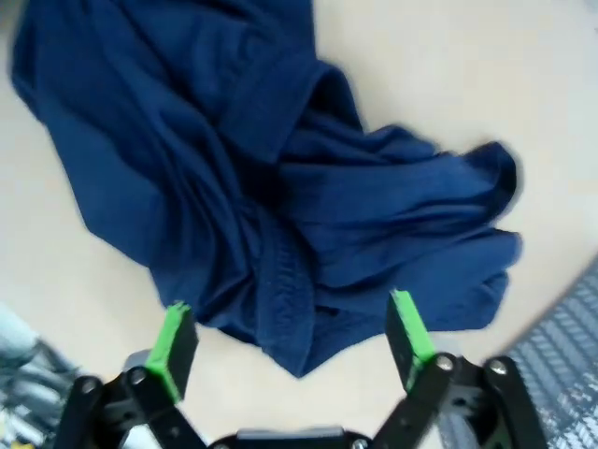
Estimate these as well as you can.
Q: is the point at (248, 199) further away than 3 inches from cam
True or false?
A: true
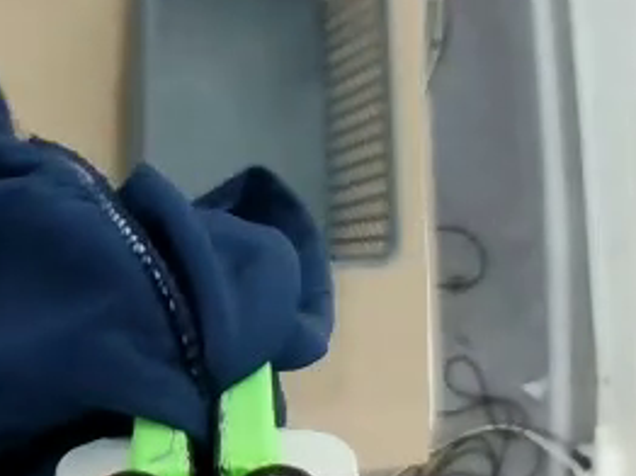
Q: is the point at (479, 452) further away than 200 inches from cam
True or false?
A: false
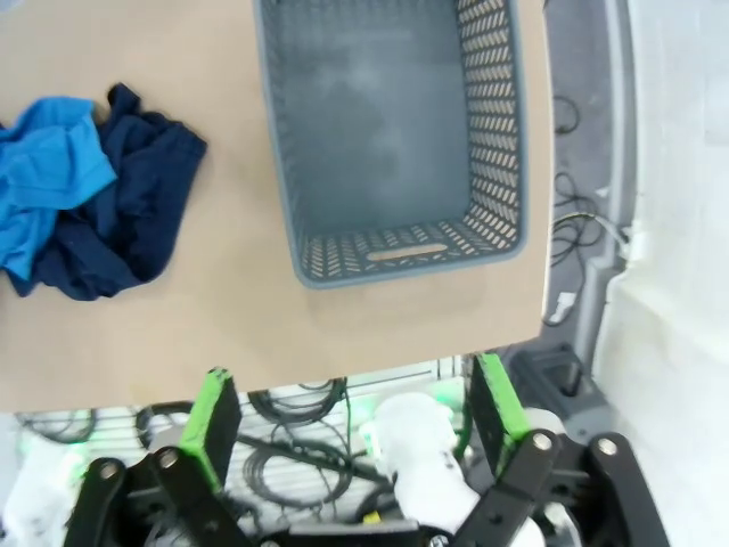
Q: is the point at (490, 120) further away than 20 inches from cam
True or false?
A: false
